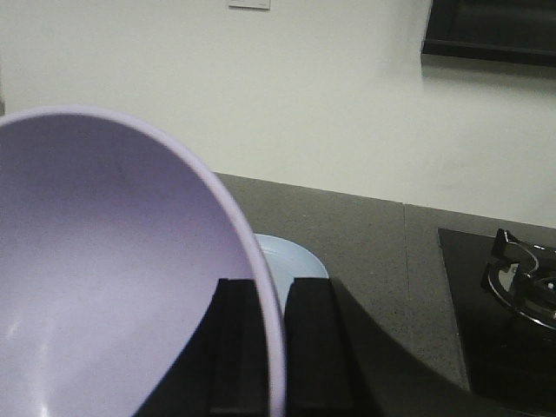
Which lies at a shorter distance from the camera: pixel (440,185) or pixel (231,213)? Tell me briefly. Pixel (231,213).
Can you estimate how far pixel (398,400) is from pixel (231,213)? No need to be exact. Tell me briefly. They're about 2 inches apart.
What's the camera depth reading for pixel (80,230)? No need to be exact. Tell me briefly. Its depth is about 6 inches.
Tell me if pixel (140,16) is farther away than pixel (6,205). yes
